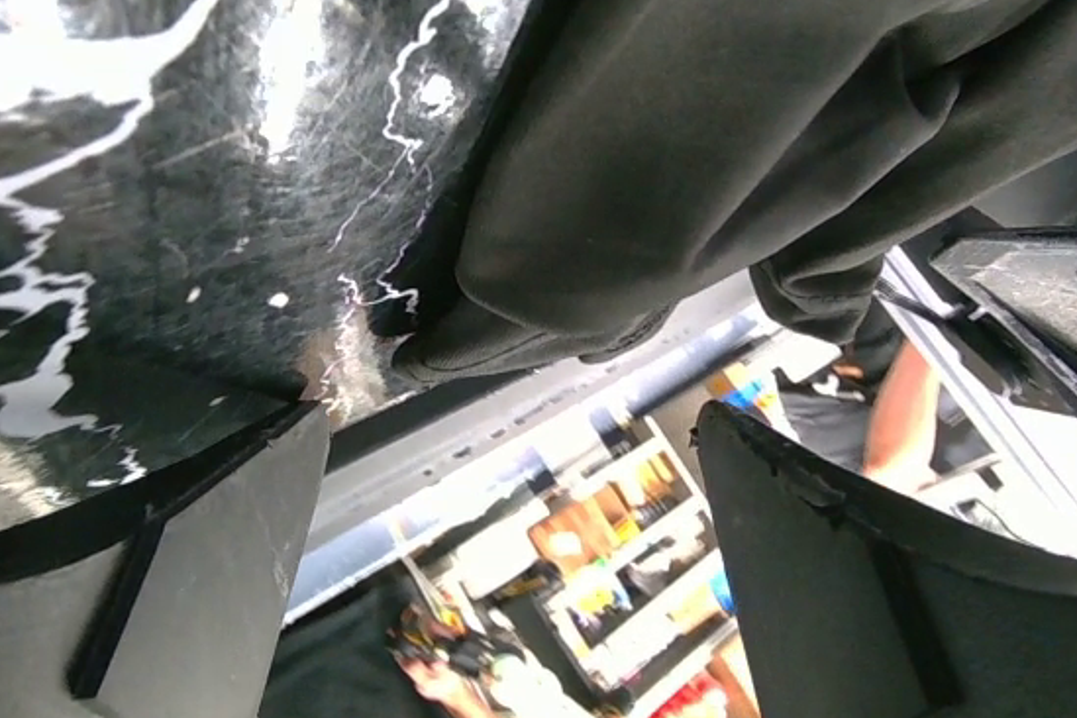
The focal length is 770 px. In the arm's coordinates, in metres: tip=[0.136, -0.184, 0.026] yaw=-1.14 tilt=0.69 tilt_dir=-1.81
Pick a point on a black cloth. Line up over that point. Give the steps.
Black cloth: pixel (838, 30)
Going straight down, the gripper lands at: (452, 322)
Offset right in the image ≈ 0.050 m
Offset up in the image ≈ 0.073 m
Image right, in the arm's axes = (cos(yaw), sin(yaw)) = (cos(-1.14), sin(-1.14)) = (0.418, -0.909)
Image up, in the arm's axes = (-sin(yaw), cos(yaw)) = (0.909, 0.418)
Move = offset right × image right + offset up × image up = 0.050 × (0.418, -0.909) + 0.073 × (0.909, 0.418) = (0.087, -0.015) m
Target = tip + move = (0.136, -0.184) + (0.087, -0.015) = (0.223, -0.199) m
Length of the move = √(0.087² + (-0.015)²) = 0.088 m
Already lined up (within 0.02 m)? 0.088 ≥ 0.02, so no
